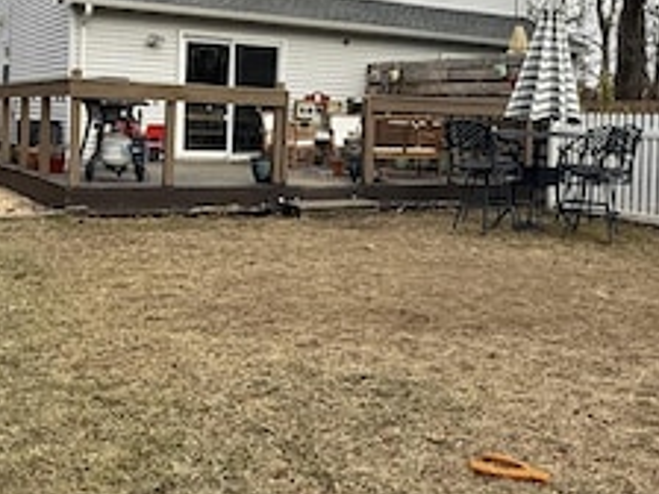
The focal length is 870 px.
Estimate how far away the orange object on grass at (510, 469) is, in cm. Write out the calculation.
Endpoints: (468, 466), (551, 476)
Physical span ≈ 28.0 cm
Span in pixels = sqrt((551 - 468)^2 + (476 - 466)^2) = 84 px
Depth = focal length * physical span / span in pixels = 870 * 28.0 / 84 = 290.0 cm
